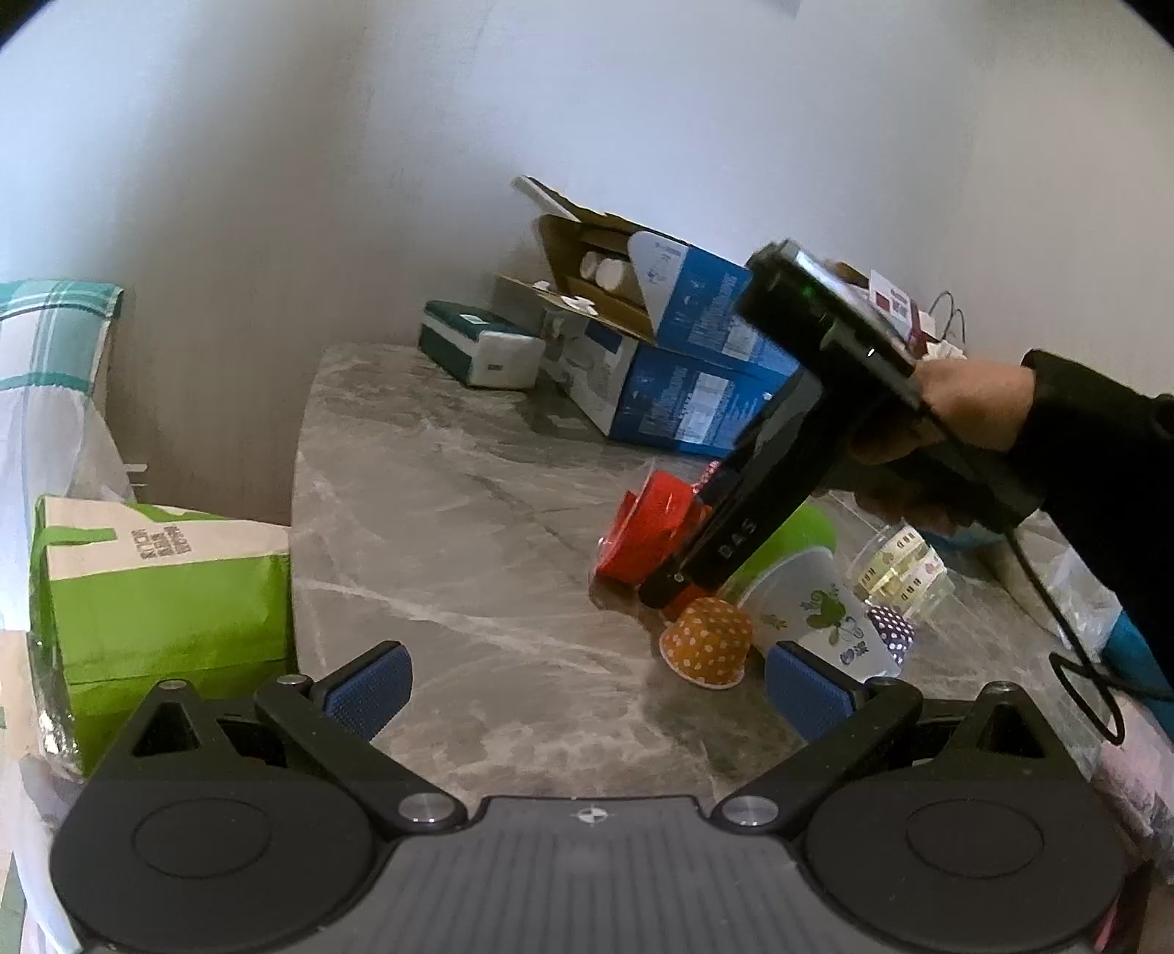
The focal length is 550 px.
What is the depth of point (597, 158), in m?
0.59
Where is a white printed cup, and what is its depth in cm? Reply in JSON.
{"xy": [821, 618], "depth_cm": 25.5}
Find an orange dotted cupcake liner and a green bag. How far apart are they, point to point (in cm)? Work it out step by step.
Orange dotted cupcake liner: at (709, 643), depth ≈ 26.1 cm
Green bag: at (162, 579), depth ≈ 27.7 cm
Offset in the image plane ≈ 33.7 cm
Depth offset = 27.7 - 26.1 = 1.6 cm
Straight-line distance = sqrt(offset in the image plane^2 + depth offset^2) = sqrt(33.7^2 + 1.6^2) = 33.7 cm
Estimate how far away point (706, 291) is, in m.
0.47
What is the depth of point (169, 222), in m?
0.42
